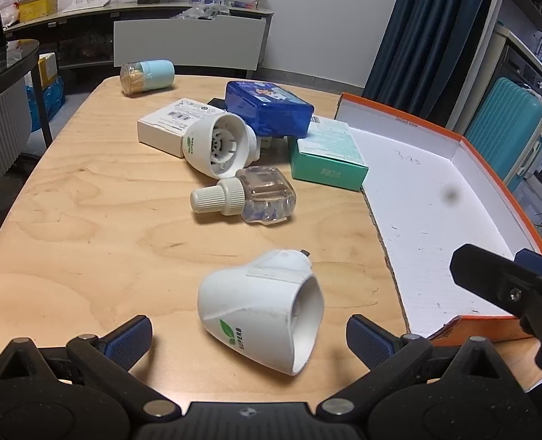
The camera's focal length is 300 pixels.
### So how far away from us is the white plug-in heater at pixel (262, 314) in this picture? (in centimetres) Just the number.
12.0

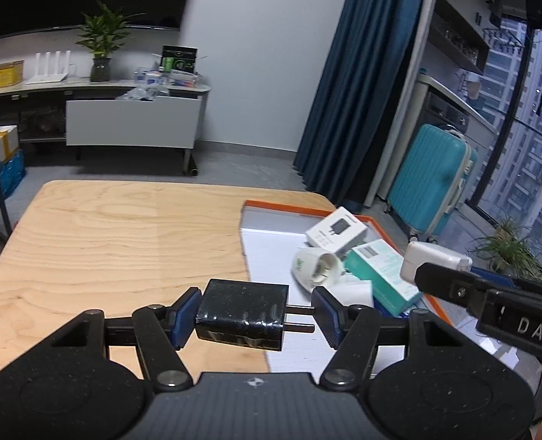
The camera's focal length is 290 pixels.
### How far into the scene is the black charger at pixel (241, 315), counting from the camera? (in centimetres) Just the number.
12.2

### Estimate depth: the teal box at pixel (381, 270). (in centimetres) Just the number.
30.5

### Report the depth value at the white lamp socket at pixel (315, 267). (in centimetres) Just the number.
31.1

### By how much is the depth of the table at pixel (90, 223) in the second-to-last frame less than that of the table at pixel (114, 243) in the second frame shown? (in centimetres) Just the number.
12.5

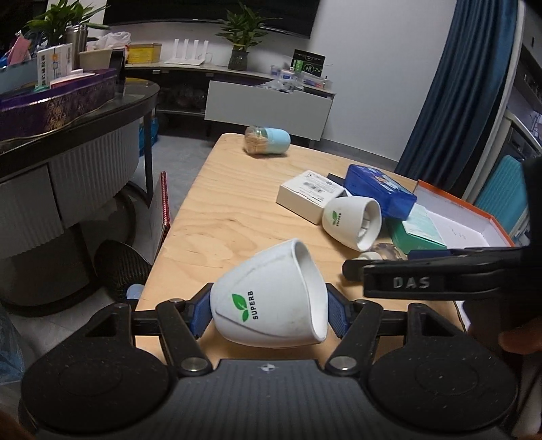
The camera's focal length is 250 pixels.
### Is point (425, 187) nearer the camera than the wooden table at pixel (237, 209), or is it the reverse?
wooden table at pixel (237, 209)

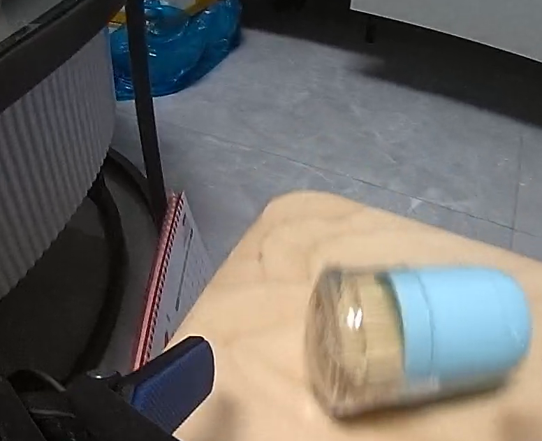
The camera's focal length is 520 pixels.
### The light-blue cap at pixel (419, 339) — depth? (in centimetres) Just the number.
15.1

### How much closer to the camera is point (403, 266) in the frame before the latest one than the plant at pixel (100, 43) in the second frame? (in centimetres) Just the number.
80.9

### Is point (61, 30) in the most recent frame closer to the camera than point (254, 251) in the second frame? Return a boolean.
true

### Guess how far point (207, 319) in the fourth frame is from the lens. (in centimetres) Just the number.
20.6

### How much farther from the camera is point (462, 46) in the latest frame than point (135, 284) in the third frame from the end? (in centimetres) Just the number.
96.8

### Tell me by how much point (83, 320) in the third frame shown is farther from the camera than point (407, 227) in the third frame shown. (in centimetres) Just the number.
19.4

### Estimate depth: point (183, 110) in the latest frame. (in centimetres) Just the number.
98.9

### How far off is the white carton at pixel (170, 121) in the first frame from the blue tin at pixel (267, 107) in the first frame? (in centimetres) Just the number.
9.4

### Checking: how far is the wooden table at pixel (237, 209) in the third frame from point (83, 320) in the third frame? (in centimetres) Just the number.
51.5

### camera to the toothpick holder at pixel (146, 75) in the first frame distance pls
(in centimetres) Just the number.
34.6

